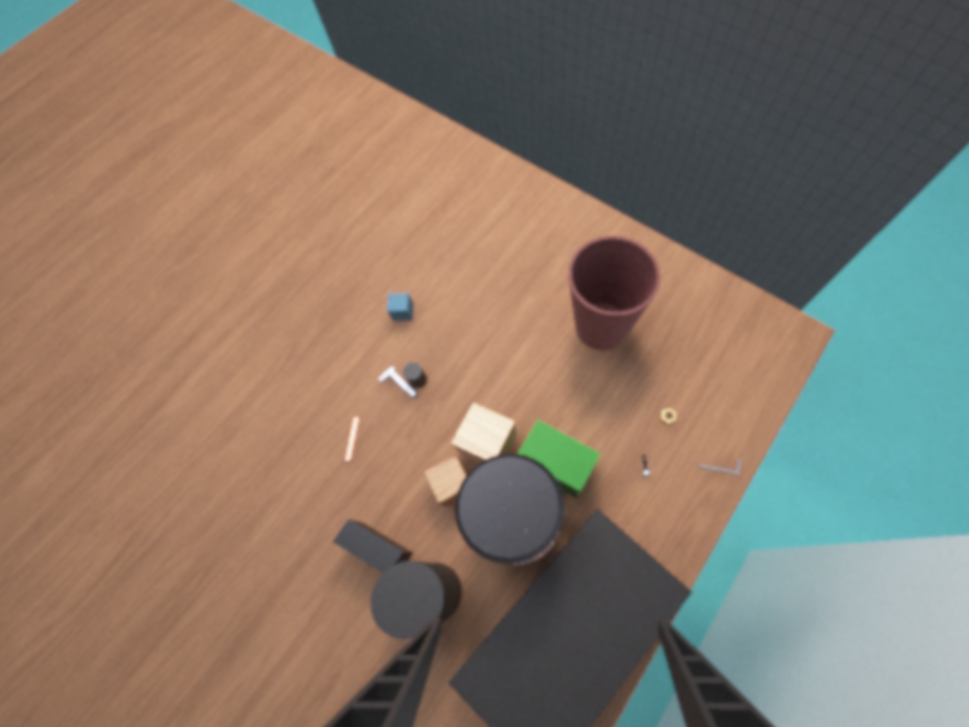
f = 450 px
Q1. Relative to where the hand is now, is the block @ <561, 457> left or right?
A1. right

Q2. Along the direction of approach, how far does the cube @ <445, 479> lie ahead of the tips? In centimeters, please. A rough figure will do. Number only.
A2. 23

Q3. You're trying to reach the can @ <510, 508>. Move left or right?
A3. left

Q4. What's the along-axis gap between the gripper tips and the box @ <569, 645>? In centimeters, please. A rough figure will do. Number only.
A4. 15

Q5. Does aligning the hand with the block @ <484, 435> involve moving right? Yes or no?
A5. No.

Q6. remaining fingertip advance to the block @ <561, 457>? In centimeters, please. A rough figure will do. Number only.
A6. 22

